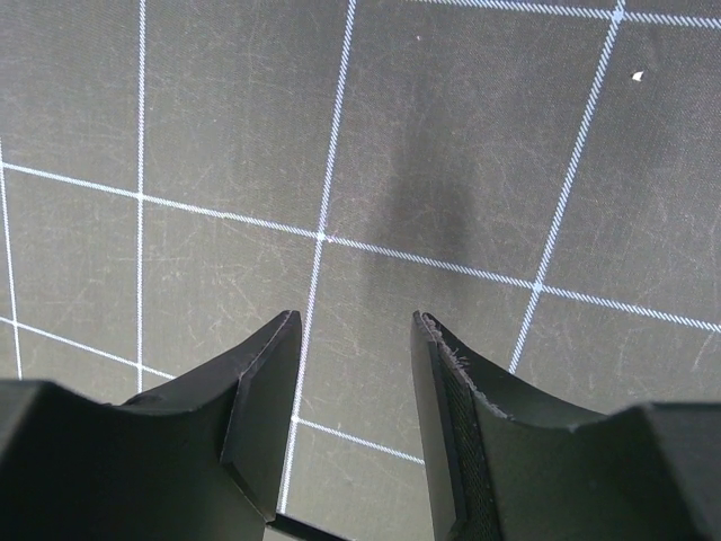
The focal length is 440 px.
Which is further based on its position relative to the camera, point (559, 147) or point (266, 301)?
point (266, 301)

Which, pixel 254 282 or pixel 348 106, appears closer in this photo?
pixel 348 106

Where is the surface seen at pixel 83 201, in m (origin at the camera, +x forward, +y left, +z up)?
(0.257, 0.164, 0.040)

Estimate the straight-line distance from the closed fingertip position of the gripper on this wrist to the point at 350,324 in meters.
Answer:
0.078

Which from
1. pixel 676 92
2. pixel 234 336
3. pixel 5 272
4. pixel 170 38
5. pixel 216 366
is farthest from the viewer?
pixel 5 272

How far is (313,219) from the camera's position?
0.218m

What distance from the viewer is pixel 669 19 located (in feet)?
0.519

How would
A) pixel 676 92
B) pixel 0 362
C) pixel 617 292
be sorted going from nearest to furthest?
pixel 676 92 → pixel 617 292 → pixel 0 362

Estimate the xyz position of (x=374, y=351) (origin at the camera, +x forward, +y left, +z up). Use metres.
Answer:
(0.226, -0.006, -0.042)

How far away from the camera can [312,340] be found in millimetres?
236

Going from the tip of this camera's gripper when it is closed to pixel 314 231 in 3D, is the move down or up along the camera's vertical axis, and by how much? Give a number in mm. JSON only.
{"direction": "up", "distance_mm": 37}

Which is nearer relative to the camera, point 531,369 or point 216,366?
point 216,366

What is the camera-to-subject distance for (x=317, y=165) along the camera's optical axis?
211 mm

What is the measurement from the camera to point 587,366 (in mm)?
197

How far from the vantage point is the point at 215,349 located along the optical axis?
0.256 meters

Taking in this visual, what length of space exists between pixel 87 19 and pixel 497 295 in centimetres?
25.0

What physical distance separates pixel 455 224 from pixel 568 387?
91 mm

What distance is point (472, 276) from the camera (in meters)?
0.202

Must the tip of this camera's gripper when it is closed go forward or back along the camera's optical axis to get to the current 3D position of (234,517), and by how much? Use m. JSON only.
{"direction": "back", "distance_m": 0.068}

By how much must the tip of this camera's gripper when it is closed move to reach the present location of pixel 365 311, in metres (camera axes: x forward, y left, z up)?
(0.073, -0.004, -0.003)

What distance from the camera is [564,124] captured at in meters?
0.176

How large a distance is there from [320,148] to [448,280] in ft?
0.283

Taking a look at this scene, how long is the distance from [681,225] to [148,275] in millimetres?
266

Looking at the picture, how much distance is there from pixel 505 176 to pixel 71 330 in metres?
0.283

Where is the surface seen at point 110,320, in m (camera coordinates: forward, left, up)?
(0.274, 0.158, -0.032)

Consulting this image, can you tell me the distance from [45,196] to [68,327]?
8.5cm

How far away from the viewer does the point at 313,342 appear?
236mm
